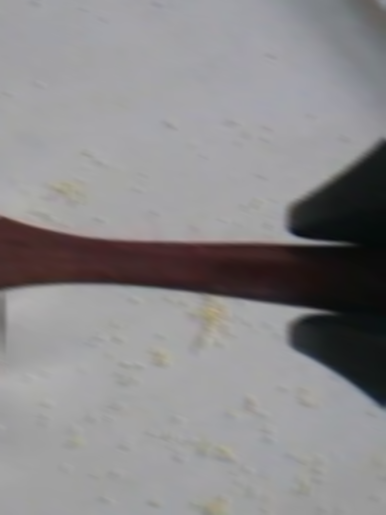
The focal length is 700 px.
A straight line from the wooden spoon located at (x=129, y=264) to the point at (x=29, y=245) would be 1.8 cm long.
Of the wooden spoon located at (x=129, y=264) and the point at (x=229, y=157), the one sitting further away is the point at (x=229, y=157).
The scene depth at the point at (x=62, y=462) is 24.4 cm.
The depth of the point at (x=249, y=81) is 28.5 cm.
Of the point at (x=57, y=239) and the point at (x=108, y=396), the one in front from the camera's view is the point at (x=57, y=239).
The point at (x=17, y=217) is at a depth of 25.4 cm.
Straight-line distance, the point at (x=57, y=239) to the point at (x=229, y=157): 17.2 cm.
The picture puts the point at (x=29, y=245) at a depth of 11.5 cm.
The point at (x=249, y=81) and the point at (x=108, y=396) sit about 13.7 cm from each other.
